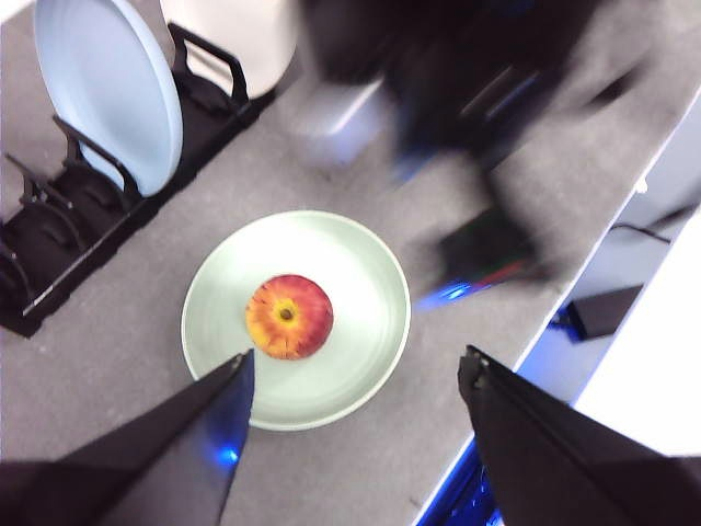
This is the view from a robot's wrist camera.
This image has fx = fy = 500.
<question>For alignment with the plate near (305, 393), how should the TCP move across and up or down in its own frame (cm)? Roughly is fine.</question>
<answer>It's 5 cm to the left and 18 cm down in the gripper's frame.</answer>
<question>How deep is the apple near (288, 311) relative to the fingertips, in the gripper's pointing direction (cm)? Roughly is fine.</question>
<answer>23 cm along the approach axis.</answer>
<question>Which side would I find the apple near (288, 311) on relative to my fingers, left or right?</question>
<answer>That's left.</answer>
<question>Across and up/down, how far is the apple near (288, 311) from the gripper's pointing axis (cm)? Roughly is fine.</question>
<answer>Aligning the claw with the apple near (288, 311) in the end effector's frame takes 5 cm to the left and 10 cm down.</answer>
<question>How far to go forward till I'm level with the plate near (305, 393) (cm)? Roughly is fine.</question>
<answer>That'd be 24 cm.</answer>
